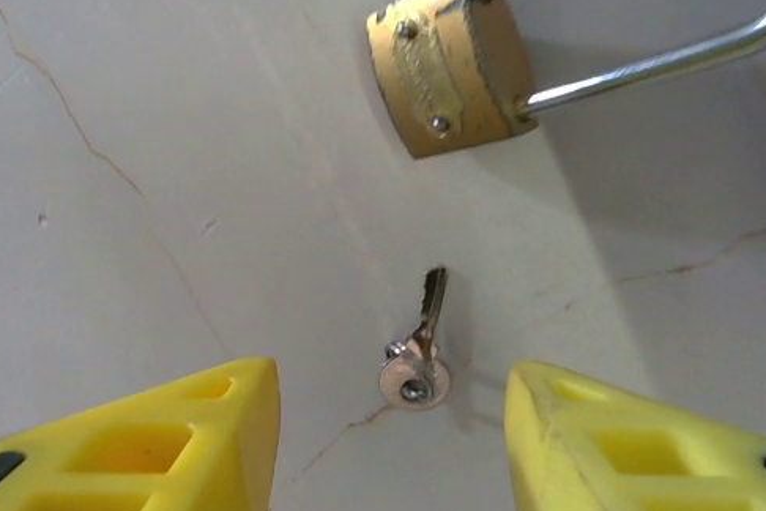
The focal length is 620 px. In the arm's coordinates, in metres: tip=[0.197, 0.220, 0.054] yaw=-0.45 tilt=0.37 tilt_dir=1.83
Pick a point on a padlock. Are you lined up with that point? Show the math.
Padlock: at (449, 76)
Where the gripper would land: (441, 286)
Gap right in the picture ≈ 0.004 m
Gap up in the picture ≈ 0.045 m
Picture right, in the arm's axes = (cos(yaw), sin(yaw)) = (cos(-0.45), sin(-0.45)) = (0.900, -0.435)
Picture up, in the arm's axes = (-sin(yaw), cos(yaw)) = (0.435, 0.900)
Move = gap right × picture right + gap up × picture up = 0.004 × (0.900, -0.435) + 0.045 × (0.435, 0.900) = (0.023, 0.039) m
Target = tip + move = (0.197, 0.220) + (0.023, 0.039) = (0.220, 0.259) m
Length of the move = √(0.023² + 0.039²) = 0.045 m
Lined up (within 0.02 m)? 0.045 ≥ 0.02, so no
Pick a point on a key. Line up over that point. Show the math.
Key: at (420, 350)
Where the gripper would land: (441, 286)
Gap right in the picture ≈ -0.004 m
Gap up in the picture ≈ -0.016 m
Picture right, in the arm's axes = (cos(yaw), sin(yaw)) = (cos(-0.45), sin(-0.45)) = (0.900, -0.435)
Picture up, in the arm's axes = (-sin(yaw), cos(yaw)) = (0.435, 0.900)
Move = gap right × picture right + gap up × picture up = -0.004 × (0.900, -0.435) + (-0.016) × (0.435, 0.900) = (-0.011, -0.013) m
Target = tip + move = (0.197, 0.220) + (-0.011, -0.013) = (0.186, 0.207) m
Length of the move = √((-0.011)² + (-0.013)²) = 0.017 m
Lined up before the move (within 0.02 m)? 0.017 < 0.02, so yes
